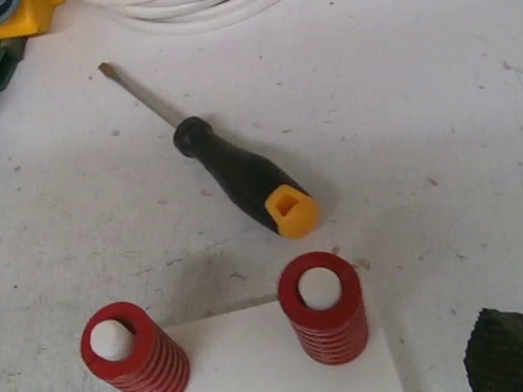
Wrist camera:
Which horizontal and vertical shift centers the end effector on the smaller red spring at 152,375, in centimetres?
Left by 1.5 cm / down by 9.7 cm

Depth to the smaller red spring at 152,375, please. Measure in centimetres.
21.1 cm

